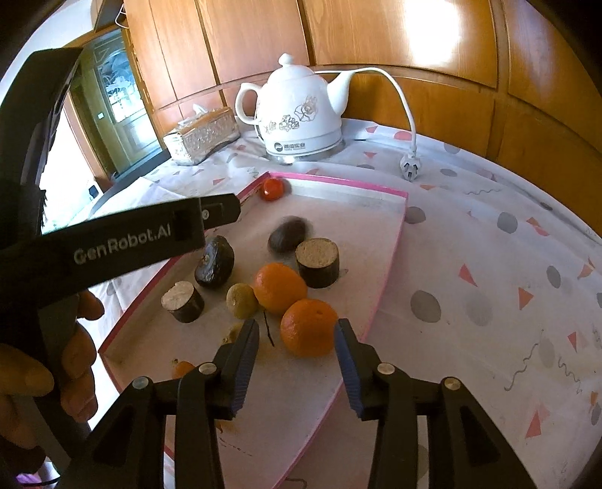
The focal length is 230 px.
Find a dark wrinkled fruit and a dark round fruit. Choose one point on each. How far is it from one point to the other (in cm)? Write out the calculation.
Dark wrinkled fruit: pixel (287, 236), depth: about 22.1 cm
Dark round fruit: pixel (216, 265), depth: about 18.9 cm
Gap in the image plane: about 6.5 cm
Depth gap = 22.1 - 18.9 = 3.2 cm
Straight-line distance = sqrt(gap in the image plane^2 + depth gap^2) = sqrt(6.5^2 + 3.2^2) = 7.2 cm
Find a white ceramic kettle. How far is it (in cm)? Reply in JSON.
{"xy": [300, 109], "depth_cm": 29.9}
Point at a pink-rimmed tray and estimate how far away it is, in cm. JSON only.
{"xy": [291, 392], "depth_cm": 13.8}
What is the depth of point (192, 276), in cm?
22.5
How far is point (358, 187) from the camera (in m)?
0.243
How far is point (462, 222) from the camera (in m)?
0.213
